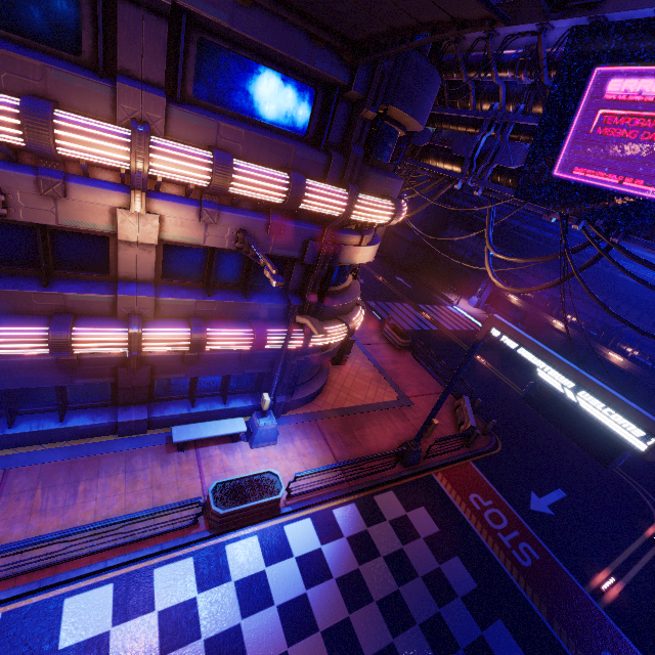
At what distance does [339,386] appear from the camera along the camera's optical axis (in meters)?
17.1

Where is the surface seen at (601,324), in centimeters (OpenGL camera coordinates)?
(2316, 22, -2770)

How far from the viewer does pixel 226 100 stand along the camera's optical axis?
7965 mm

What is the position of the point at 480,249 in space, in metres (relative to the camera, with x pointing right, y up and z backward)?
(17.21, 8.81, -36.84)

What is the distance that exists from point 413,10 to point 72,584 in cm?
1393

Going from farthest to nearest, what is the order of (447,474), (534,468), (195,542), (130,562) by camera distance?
(534,468), (447,474), (195,542), (130,562)

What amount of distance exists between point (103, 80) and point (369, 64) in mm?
5940

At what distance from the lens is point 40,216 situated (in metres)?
7.09

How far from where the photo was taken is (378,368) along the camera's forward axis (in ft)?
64.4

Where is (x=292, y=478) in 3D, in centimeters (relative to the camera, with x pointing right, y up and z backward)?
(-126, -540, -1171)

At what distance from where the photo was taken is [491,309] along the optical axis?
117ft

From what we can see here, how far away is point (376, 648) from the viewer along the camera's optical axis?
8.48 meters

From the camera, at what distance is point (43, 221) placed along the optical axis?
7156 millimetres

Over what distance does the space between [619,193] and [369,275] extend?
27363 mm

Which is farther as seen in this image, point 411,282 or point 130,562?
point 411,282

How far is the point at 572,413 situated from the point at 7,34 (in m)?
14.8

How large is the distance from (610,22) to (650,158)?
346cm

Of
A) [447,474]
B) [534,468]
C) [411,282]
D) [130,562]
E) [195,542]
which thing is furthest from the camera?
[411,282]

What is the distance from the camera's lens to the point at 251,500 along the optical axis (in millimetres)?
9758

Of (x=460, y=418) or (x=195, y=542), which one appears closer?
(x=195, y=542)

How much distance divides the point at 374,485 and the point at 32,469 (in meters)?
11.0

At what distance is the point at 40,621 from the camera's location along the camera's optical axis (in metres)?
7.14

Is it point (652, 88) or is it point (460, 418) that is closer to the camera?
point (652, 88)
